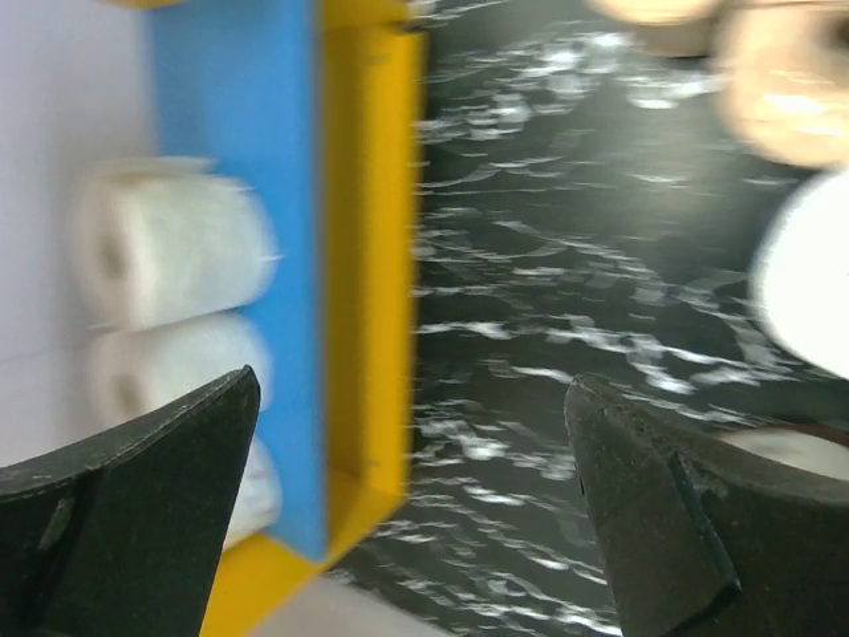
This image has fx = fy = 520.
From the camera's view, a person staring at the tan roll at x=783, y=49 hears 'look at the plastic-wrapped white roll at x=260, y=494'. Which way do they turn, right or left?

Left

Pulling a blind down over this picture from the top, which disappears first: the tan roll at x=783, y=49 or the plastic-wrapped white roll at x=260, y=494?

The tan roll

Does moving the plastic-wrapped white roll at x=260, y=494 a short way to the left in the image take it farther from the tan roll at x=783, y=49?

Yes

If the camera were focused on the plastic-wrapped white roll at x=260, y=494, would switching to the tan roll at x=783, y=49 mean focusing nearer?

Yes

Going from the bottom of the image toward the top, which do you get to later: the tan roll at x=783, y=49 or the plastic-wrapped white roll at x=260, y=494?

The tan roll

